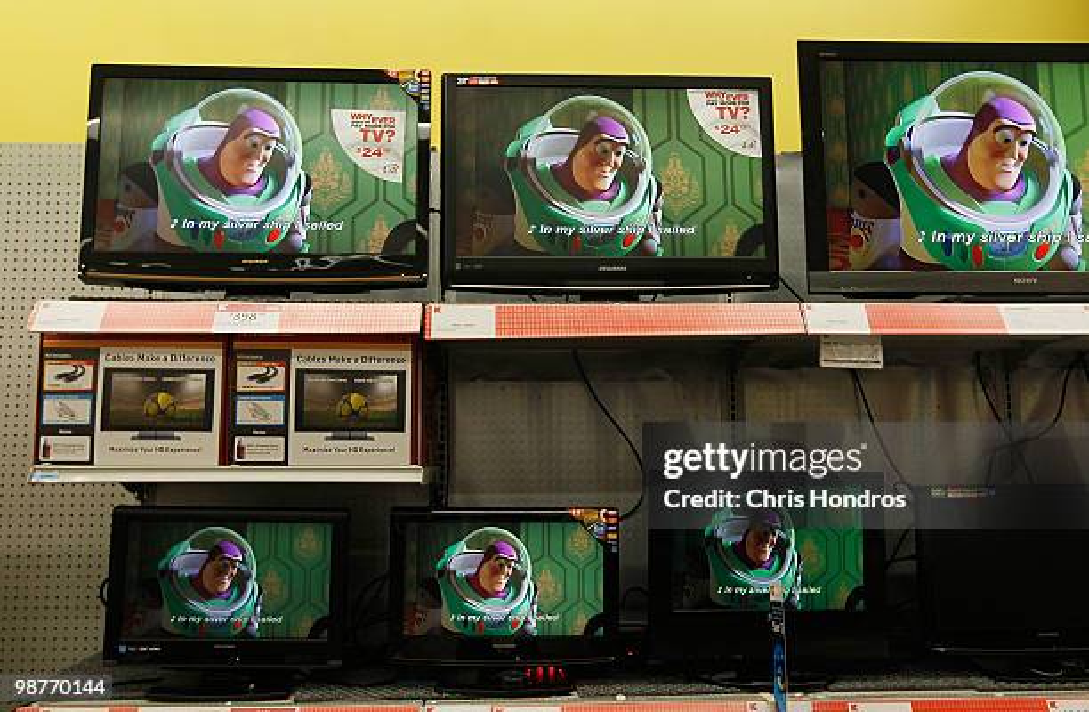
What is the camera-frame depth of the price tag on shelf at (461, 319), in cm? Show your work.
Edge pixels: (428, 321), (496, 321)
Physical size across the view ≈ 11.3 cm
Apparent size = 496 - 428 = 68 px
Focal length ≈ 1000 px
Depth = focal length × physical size / apparent size = 1000 × 11.3 / 68 = 166.2 cm
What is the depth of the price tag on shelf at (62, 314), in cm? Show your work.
Edge pixels: (30, 315), (103, 317)
Physical size across the view ≈ 11.9 cm
Apparent size = √((103 - 30)² + (317 - 315)²) = 73 px
Depth = focal length × physical size / apparent size = 1000 × 11.9 / 73 = 163.0 cm
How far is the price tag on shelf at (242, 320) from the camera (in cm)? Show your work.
Edge pixels: (213, 318), (280, 318)
Physical size across the view ≈ 10.9 cm
Apparent size = 280 - 213 = 67 px
Depth = focal length × physical size / apparent size = 1000 × 10.9 / 67 = 162.7 cm
